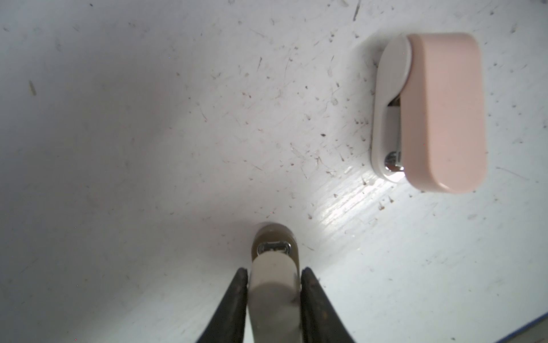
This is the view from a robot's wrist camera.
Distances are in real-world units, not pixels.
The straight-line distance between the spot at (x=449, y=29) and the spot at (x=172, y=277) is 207 mm.
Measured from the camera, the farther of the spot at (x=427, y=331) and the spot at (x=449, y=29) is the spot at (x=427, y=331).
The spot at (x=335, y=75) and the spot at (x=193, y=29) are 81 mm apart.
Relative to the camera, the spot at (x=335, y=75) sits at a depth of 105 mm.
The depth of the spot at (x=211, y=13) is 104 mm.
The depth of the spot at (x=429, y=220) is 113 mm.
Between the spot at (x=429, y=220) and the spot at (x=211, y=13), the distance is 164 mm.
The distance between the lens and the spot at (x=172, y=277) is 124 mm.
